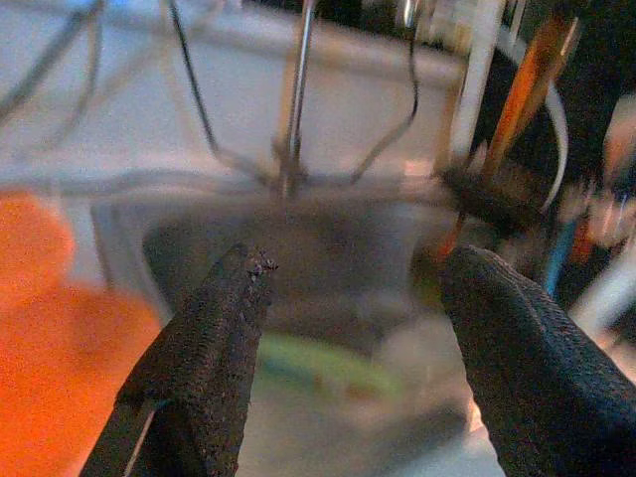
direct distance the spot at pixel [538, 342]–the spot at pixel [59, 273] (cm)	21
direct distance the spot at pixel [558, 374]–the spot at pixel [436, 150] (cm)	81
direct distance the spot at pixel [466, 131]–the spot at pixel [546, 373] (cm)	71
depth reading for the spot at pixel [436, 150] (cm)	82
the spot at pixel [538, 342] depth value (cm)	7
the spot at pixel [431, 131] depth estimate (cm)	80
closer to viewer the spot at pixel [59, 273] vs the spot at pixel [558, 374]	spot at pixel [558, 374]
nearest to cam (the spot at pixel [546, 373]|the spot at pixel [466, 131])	spot at pixel [546, 373]
